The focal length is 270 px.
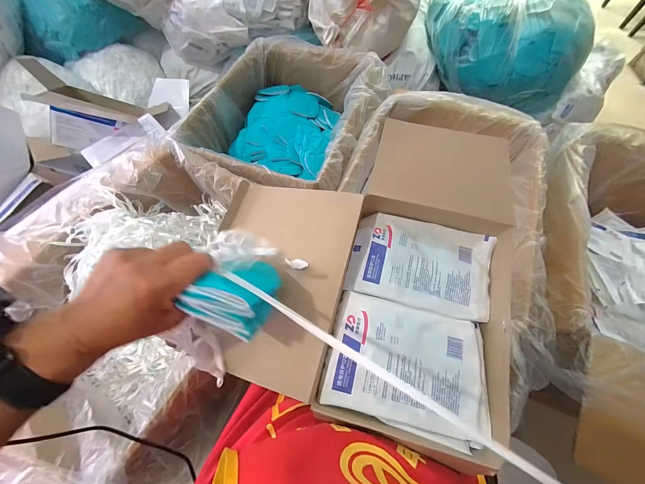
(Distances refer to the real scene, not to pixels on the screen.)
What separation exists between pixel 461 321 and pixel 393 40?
1.215 m

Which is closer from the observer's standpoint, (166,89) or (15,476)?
(15,476)

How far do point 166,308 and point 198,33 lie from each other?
1.401 metres

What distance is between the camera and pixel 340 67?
951 millimetres

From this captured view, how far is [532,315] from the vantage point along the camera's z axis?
1.581 ft

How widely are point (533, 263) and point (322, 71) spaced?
2.922 ft

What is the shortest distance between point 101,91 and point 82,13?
31.9cm

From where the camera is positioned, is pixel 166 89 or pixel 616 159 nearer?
pixel 616 159

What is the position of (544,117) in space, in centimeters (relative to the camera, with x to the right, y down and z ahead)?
(102.5, -57.5, 126.1)

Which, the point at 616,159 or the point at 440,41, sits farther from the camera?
the point at 440,41

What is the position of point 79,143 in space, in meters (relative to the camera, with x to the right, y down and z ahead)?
(-0.922, -0.374, 1.039)

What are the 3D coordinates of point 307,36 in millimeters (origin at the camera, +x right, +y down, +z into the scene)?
(-69, -913, 1213)

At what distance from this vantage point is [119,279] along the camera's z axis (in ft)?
0.731

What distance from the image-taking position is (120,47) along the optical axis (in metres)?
1.315

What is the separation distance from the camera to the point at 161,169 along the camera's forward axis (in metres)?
0.667

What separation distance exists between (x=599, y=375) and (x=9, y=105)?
200.1cm

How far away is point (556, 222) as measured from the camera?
0.618m

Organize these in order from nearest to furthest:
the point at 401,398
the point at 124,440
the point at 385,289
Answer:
the point at 401,398
the point at 385,289
the point at 124,440

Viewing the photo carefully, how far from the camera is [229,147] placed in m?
0.940

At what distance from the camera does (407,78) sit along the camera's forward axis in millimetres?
1240

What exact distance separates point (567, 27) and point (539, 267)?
1.133 metres

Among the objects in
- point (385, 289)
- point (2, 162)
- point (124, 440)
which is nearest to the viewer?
point (385, 289)

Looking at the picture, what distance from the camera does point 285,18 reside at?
1.144 metres
